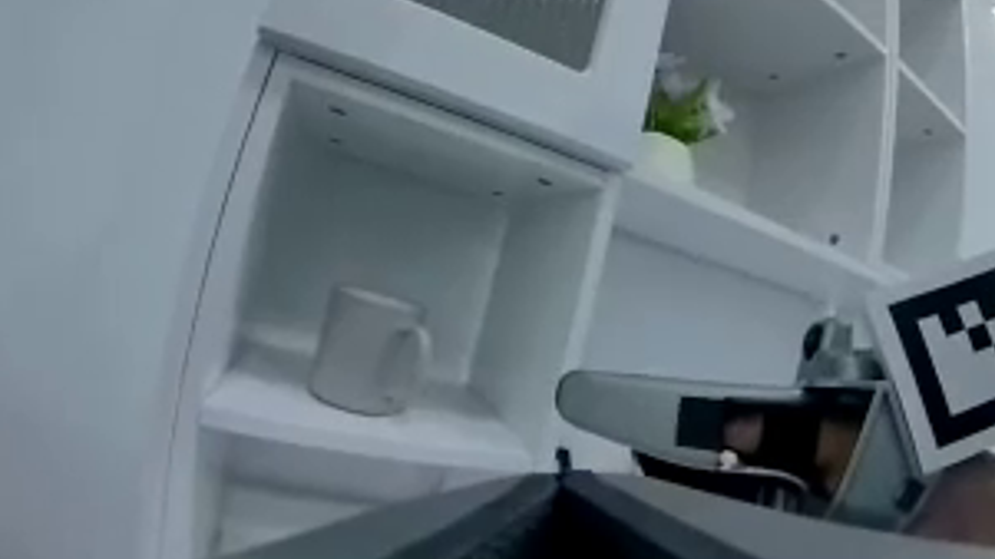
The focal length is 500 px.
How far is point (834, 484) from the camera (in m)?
0.15
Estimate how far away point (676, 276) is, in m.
0.74
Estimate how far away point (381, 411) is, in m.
0.38
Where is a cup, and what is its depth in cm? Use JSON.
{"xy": [375, 345], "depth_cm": 37.1}
